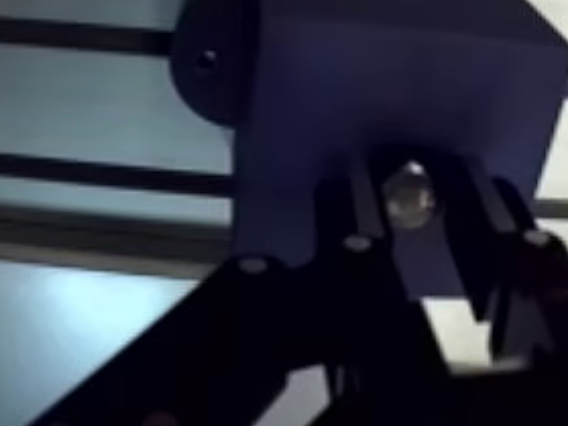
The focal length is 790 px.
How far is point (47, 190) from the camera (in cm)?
26.6
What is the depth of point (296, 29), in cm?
16.7
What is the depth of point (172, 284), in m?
0.271
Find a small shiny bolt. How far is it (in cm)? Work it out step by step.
Location: (410, 196)
Endpoints: (401, 168), (416, 229)
Apparent size = √((416 − 401)² + (229 − 168)²) = 63 px
Real size ≈ 1.5 cm
Depth = focal length × real size ÷ apparent size = 790 × 1.5 ÷ 63 = 18.8 cm
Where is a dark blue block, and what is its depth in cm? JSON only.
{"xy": [395, 70], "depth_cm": 17.2}
